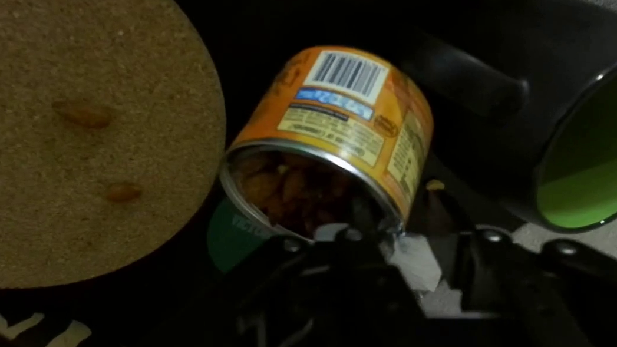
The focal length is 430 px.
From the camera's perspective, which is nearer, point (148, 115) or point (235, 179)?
point (235, 179)

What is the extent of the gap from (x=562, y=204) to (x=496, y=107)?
2.97 inches

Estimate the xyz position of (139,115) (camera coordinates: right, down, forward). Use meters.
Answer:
(-0.079, -0.027, 0.205)

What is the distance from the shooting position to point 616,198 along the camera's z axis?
0.205 meters

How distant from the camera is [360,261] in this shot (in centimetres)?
10.9

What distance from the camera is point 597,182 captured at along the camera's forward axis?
212 millimetres

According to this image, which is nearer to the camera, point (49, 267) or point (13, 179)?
point (13, 179)

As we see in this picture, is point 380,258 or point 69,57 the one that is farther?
point 69,57

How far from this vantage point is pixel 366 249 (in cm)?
11.9

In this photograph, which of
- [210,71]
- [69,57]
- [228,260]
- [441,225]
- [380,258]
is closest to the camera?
[380,258]

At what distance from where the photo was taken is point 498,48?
18.7 centimetres

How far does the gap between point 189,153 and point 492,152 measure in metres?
0.145

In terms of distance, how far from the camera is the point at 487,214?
34.4 centimetres

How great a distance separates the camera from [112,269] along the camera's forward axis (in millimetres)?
243

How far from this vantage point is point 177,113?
210 mm

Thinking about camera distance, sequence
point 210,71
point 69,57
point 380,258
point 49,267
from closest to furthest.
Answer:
point 380,258
point 69,57
point 210,71
point 49,267

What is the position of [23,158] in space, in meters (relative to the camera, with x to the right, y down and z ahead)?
(-0.128, -0.007, 0.198)

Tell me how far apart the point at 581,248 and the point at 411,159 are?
0.235 ft

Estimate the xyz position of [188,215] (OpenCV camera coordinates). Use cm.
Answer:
(-6.6, 2.3, 24.1)

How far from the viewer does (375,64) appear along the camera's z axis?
0.180m

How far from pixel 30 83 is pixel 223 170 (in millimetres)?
88

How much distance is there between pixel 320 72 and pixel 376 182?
0.052 meters

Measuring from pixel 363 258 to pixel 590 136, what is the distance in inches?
6.68
